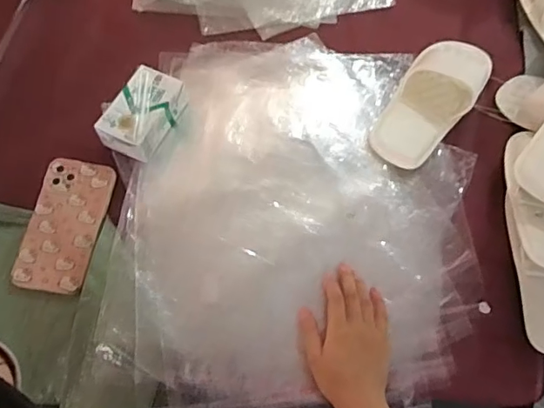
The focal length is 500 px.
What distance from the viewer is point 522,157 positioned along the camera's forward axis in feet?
1.870

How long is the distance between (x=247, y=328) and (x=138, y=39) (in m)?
0.424

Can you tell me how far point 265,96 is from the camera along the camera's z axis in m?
0.655

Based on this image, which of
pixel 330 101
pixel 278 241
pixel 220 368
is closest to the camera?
pixel 220 368

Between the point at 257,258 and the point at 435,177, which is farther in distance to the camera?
the point at 435,177

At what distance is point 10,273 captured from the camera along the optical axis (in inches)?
21.84

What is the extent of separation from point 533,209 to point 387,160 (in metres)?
0.176

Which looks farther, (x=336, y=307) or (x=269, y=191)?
(x=269, y=191)

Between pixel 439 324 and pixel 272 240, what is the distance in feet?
0.686

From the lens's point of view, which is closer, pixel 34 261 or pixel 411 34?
pixel 34 261

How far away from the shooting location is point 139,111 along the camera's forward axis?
613 mm

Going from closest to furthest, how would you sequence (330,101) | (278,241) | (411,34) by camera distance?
(278,241)
(330,101)
(411,34)

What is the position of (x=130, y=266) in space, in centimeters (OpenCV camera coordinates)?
(-15.5, 6.9, 54.9)

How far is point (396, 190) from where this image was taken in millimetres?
616

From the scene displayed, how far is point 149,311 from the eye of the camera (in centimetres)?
52.7

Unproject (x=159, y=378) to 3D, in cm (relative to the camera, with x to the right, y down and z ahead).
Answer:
(-11.5, 17.9, 50.7)

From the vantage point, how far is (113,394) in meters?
0.502

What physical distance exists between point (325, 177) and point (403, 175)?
0.101 m

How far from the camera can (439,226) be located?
602mm

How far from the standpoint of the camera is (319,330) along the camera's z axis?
54.1 cm

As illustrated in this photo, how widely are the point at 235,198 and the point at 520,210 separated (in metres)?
0.329

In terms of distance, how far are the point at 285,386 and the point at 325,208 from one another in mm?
208

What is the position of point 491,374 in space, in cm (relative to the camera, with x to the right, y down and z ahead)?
(24.4, 19.0, 54.8)
